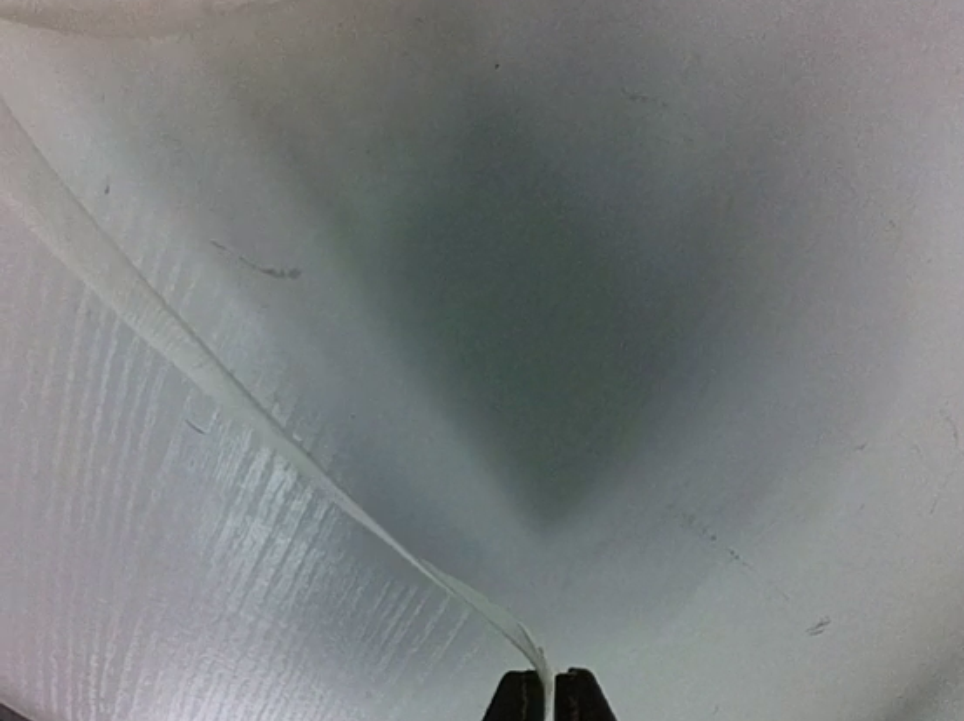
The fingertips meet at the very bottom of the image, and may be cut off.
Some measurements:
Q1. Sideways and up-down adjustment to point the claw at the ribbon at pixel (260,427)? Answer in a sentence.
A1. Before approaching the ribbon at pixel (260,427), the arm must first move 5.2 cm to the left and 3.9 cm up.

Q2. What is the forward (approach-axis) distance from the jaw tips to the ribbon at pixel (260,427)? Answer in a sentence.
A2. Projected onto the approach axis, the distance from the fingertips to the ribbon at pixel (260,427) comes to 2.4 cm.

